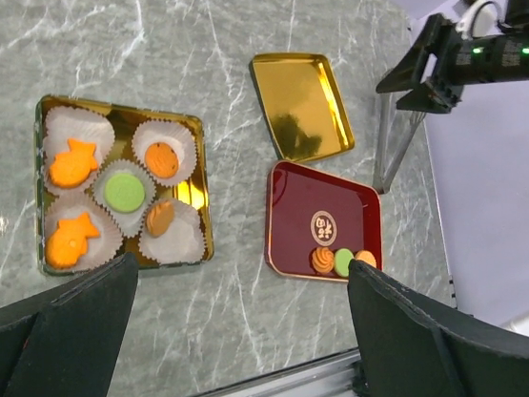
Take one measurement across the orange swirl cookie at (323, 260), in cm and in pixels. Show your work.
Actual size ≈ 3.9 cm
Edges: (323, 247), (323, 273)
Size in pixels = 273 - 247 = 26 px
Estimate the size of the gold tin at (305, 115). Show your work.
Actual size ≈ 17.9 cm
Edges: (285, 53), (319, 158)
Size in pixels = sqrt((319 - 285)^2 + (158 - 53)^2) = 110 px
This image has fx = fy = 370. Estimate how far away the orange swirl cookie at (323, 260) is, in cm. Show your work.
Depth = focal length * actual size / size in pixels = 370 * 3.9 / 26 = 55.5 cm
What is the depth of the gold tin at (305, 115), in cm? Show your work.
Depth = focal length * actual size / size in pixels = 370 * 17.9 / 110 = 60.2 cm
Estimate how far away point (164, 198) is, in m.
0.429
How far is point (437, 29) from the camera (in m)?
0.494
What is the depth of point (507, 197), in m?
0.746
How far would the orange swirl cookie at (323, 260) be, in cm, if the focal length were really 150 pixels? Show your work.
Depth = focal length * actual size / size in pixels = 150 * 3.9 / 26 = 22.5 cm
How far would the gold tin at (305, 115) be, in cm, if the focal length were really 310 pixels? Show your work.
Depth = focal length * actual size / size in pixels = 310 * 17.9 / 110 = 50.4 cm
